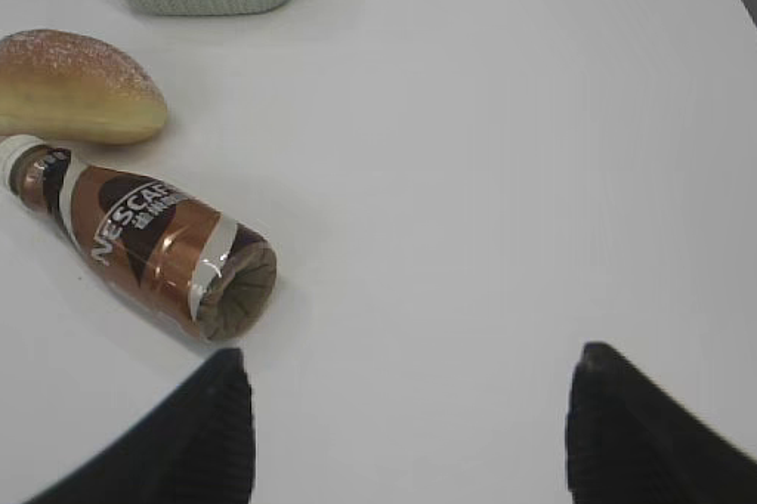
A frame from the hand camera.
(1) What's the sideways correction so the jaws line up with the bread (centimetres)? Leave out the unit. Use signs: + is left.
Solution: 19.4
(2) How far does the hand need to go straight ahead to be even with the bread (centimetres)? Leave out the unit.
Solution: 29.9
